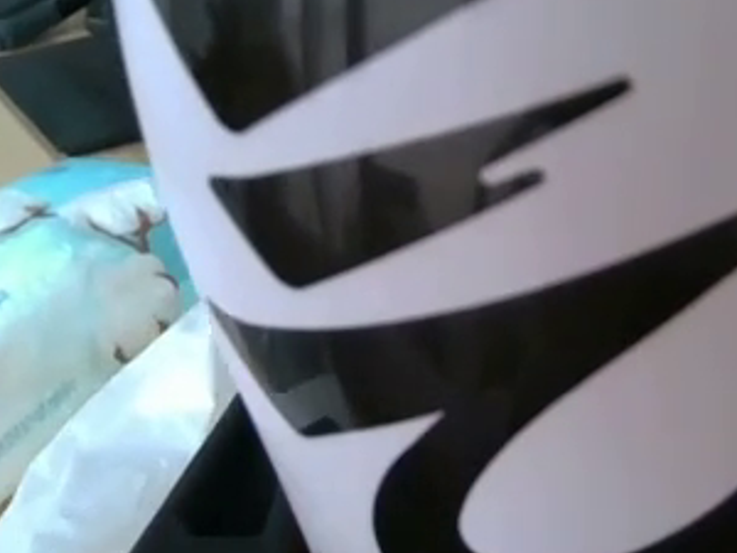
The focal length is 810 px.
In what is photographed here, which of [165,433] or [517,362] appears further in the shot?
[165,433]

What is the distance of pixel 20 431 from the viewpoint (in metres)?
0.33

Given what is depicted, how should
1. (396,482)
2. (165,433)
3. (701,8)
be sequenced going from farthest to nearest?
(165,433) > (396,482) > (701,8)

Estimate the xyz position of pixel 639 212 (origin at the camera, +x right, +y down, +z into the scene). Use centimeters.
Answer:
(1.6, -0.4, 4.5)

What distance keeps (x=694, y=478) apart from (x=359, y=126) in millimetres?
34

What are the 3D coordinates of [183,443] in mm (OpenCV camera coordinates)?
(-48, 45, 223)

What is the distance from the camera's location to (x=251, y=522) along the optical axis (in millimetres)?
88

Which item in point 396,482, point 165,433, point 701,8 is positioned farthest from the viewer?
point 165,433

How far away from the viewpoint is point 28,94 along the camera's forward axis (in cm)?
67.1

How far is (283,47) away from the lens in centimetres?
4.9

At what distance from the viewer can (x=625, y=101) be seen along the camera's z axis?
0.04 meters

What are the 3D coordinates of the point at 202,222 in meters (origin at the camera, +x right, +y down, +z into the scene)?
(-0.012, -0.004, 0.062)

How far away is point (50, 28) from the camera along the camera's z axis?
0.80 meters

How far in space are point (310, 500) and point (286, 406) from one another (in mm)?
12

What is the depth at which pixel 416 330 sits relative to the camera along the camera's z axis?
0.175 ft

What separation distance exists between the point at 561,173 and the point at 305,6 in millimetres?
17

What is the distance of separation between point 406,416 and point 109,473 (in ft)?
0.55

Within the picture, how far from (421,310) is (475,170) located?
0.035ft

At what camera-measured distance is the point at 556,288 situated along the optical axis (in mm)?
48

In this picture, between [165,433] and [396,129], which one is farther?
[165,433]

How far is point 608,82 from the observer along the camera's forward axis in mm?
42
